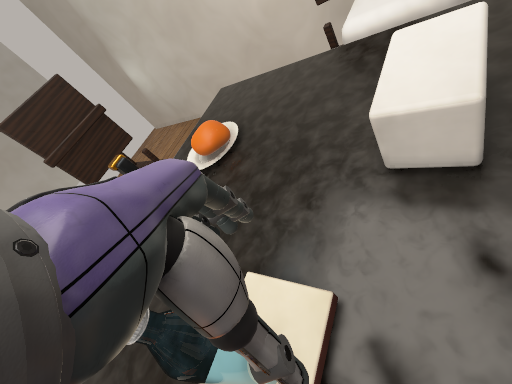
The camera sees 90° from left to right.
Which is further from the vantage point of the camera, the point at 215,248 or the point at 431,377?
the point at 431,377

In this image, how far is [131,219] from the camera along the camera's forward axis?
0.230 ft

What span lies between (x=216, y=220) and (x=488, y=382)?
12.23 inches

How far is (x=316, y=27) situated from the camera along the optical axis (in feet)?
5.945

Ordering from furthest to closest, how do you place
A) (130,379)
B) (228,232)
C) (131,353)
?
1. (131,353)
2. (130,379)
3. (228,232)

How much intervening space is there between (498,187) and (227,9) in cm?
218.6

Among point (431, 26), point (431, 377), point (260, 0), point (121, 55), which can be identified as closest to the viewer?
point (431, 377)

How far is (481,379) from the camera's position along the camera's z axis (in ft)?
0.844

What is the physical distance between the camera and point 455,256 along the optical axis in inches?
12.90

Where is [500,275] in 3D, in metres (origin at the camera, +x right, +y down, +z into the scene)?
(0.279, 0.095, 0.295)

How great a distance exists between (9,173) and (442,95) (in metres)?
5.366

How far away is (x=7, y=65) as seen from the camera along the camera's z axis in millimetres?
3874

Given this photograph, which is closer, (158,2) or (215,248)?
(215,248)

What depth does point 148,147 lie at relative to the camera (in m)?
3.682

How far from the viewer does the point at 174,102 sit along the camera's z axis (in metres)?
3.226

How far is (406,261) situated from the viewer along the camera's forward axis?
0.354 meters

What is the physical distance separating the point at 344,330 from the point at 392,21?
3.433 ft

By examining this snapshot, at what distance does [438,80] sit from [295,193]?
0.295m

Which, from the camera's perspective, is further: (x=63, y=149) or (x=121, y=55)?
(x=121, y=55)

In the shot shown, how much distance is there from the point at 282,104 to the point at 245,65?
1781 millimetres

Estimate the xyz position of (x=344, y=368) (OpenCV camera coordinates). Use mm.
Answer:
(110, 220, 322)

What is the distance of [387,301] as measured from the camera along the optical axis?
33.9 centimetres

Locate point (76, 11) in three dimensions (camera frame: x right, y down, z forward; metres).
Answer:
(-1.799, -1.809, 2.589)
